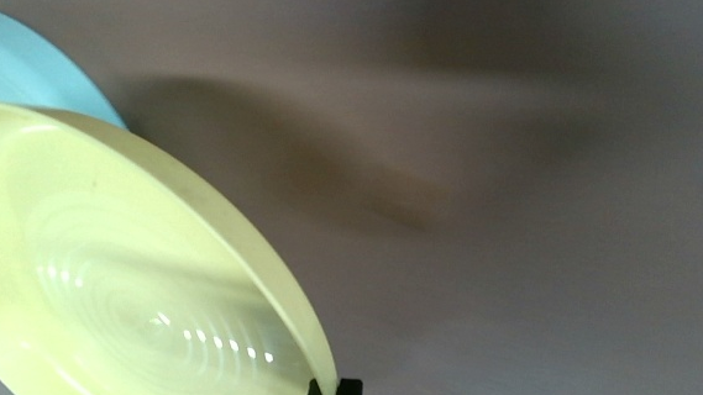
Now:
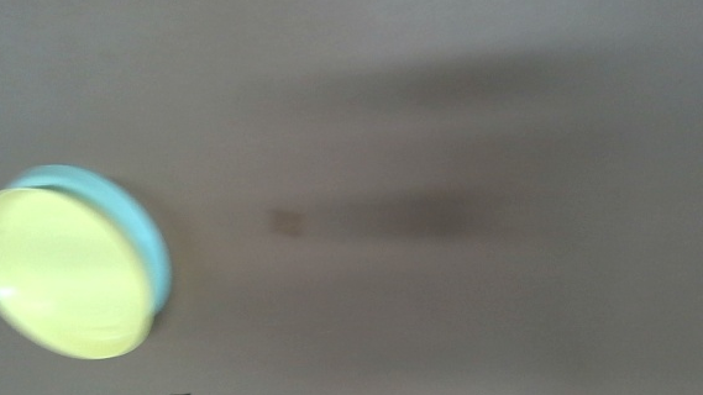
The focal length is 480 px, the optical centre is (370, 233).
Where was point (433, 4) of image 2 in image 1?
out of view
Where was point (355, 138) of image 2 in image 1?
[651, 35]
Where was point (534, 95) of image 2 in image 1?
out of view
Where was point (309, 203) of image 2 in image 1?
[479, 169]
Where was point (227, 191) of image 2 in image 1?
[305, 116]
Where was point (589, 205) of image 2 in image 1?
out of view
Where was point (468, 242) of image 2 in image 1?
out of view
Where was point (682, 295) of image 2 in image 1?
out of view
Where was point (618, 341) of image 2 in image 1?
out of view
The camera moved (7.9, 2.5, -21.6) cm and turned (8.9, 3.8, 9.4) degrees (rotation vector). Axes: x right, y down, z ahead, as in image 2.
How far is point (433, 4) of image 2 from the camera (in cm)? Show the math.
Same point in image 1: out of view, so can't triangulate
Depth ≈ 32.7 cm
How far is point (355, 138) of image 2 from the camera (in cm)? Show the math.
Same point in image 1: (651, 35)
Lens distortion: small
With the camera's turn undone = (651, 35) rotated by (-8.9, -3.8, -9.4) degrees = (569, 86)
Parallax in x = 569 - 355 = 214 px
Pixels from centre = 569 - 370 = 199 px
Depth = (focal length * move right - pixels from centre * move ahead) / parallax = (480 * 7.9 - 199 * (-21.6)) / 214 = (3792 - (-4298.4)) / 214 = 8090.4 / 214 = 37.8 cm
